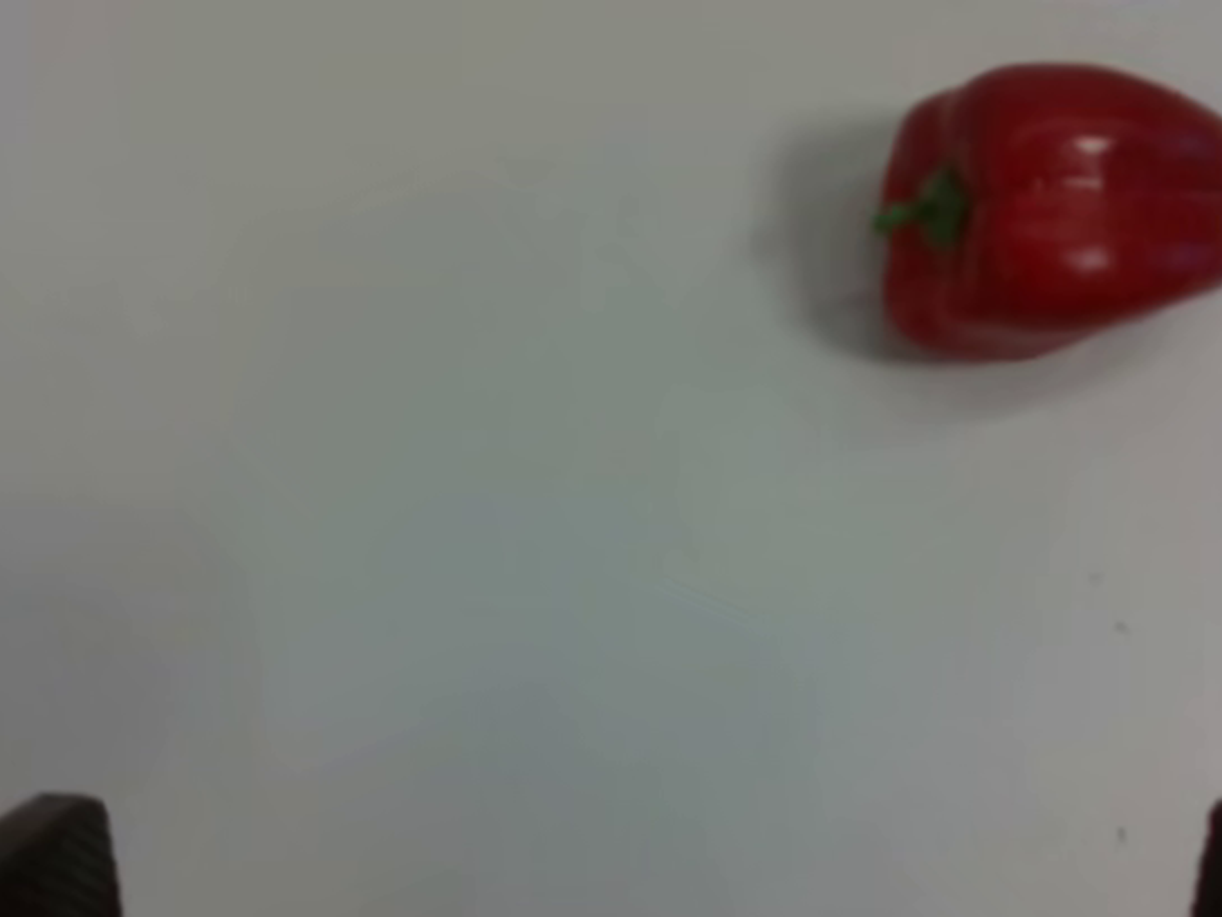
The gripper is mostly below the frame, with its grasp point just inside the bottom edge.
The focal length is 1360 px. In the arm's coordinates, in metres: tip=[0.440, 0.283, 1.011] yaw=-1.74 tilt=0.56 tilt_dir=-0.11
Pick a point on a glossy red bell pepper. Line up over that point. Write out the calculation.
Glossy red bell pepper: at (1066, 196)
Where the gripper would land: (660, 797)
Offset right in the picture ≈ 0.097 m
Offset up in the picture ≈ 0.139 m
Picture right, in the arm's axes = (cos(yaw), sin(yaw)) = (cos(-1.74), sin(-1.74)) = (-0.168, -0.986)
Picture up, in the arm's axes = (-sin(yaw), cos(yaw)) = (0.986, -0.168)
Move = offset right × picture right + offset up × picture up = 0.097 × (-0.168, -0.986) + 0.139 × (0.986, -0.168) = (0.121, -0.119) m
Target = tip + move = (0.440, 0.283) + (0.121, -0.119) = (0.561, 0.164) m
Distance to move = √(0.121² + (-0.119)²) = 0.170 m
Lined up before the move (within 0.02 m)? 0.170 ≥ 0.02, so no
